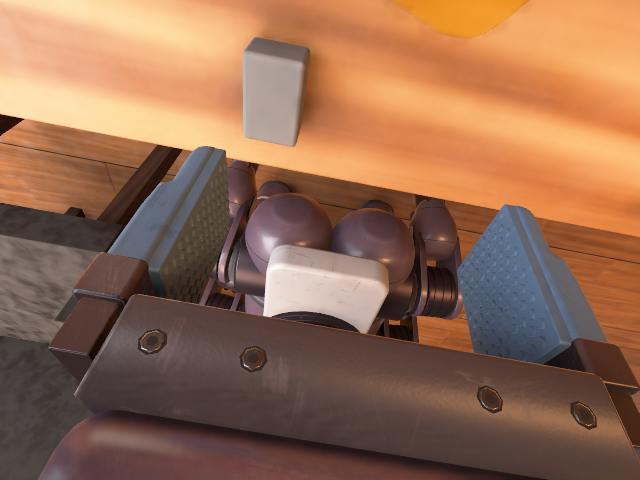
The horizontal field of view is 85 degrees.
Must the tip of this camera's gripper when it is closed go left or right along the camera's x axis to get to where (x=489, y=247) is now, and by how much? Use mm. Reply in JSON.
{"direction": "right", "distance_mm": 47}

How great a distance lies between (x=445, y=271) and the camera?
2.091 feet

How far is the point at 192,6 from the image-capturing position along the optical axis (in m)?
0.147

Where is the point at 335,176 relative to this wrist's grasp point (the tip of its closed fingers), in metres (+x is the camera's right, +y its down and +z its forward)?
(-0.004, -0.028, 0.072)

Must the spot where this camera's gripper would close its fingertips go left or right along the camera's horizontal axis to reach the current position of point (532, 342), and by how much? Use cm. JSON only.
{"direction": "right", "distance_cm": 4.3}

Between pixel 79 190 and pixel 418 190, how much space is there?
4.654 ft

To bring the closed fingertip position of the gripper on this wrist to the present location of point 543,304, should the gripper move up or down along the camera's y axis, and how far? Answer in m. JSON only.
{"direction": "down", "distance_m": 0.026}

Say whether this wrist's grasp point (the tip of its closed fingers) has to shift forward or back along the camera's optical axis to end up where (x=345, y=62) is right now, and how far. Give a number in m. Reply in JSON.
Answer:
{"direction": "forward", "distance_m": 0.026}

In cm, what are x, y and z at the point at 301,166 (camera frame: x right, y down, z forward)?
(-1.1, -4.2, 20.0)

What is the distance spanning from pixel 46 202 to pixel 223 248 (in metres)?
1.154

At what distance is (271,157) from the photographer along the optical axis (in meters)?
0.197

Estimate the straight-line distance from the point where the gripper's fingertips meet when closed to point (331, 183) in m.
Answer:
1.005

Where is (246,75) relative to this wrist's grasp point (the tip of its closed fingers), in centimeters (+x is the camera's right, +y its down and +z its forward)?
(-4.4, -6.0, 1.5)

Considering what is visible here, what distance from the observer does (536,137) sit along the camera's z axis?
17.2cm

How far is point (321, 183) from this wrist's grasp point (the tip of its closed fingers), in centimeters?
100.9

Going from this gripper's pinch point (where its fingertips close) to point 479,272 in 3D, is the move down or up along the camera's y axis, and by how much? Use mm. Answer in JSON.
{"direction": "down", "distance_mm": 21}

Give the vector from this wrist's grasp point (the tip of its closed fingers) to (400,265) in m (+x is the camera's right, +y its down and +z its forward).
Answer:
(0.116, 0.049, 0.426)

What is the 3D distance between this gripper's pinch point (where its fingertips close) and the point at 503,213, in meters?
0.051

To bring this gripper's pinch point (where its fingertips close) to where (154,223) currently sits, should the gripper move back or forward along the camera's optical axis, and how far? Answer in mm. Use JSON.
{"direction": "back", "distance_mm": 43}

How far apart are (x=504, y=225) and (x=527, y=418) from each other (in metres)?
0.070
